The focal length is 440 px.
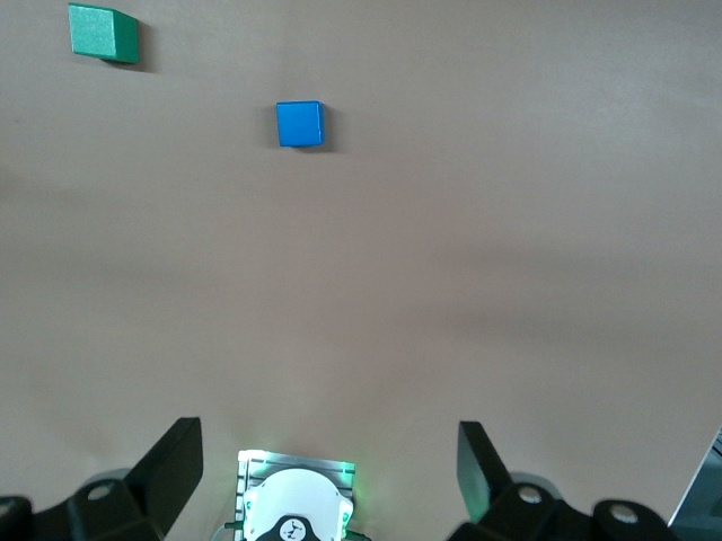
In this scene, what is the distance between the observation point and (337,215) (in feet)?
1.933

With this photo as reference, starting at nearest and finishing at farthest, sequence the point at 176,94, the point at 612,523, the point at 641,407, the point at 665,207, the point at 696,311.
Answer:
the point at 612,523, the point at 176,94, the point at 665,207, the point at 696,311, the point at 641,407

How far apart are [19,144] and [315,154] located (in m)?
0.383

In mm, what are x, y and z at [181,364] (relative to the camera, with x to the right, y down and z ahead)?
(-280, 141, 665)

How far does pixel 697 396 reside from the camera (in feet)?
2.235

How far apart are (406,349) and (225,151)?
0.377 metres

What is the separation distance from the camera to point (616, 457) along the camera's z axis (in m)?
0.720

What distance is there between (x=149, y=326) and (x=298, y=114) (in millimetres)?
385

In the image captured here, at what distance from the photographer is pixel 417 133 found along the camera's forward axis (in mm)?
555

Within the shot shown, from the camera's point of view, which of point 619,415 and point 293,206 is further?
point 619,415

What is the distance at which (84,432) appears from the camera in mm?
707

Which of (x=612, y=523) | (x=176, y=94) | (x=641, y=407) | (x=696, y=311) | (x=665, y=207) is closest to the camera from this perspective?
(x=612, y=523)

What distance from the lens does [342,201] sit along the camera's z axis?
1.912 ft

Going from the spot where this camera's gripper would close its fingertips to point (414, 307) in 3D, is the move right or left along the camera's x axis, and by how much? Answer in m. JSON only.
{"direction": "right", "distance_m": 0.084}

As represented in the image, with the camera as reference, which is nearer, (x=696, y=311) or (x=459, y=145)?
(x=459, y=145)

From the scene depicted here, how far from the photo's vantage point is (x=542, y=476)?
734 mm

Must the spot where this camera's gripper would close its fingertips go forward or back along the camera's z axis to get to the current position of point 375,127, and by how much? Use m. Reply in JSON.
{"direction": "forward", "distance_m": 0.389}

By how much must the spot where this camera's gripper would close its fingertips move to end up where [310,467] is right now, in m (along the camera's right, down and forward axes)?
(-0.078, 0.267, 0.565)

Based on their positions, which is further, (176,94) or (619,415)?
(619,415)

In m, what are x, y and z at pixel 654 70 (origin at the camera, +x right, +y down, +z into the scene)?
(0.357, -0.248, 0.530)

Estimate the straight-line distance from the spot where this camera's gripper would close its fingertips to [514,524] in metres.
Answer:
0.083

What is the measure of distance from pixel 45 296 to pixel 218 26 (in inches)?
17.82

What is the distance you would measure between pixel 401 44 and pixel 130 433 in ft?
2.332

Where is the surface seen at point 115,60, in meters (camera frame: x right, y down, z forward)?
(-0.294, -0.251, 0.511)

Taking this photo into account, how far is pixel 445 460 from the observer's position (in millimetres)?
723

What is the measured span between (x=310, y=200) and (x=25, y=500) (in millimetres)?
504

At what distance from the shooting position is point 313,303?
2.070 ft
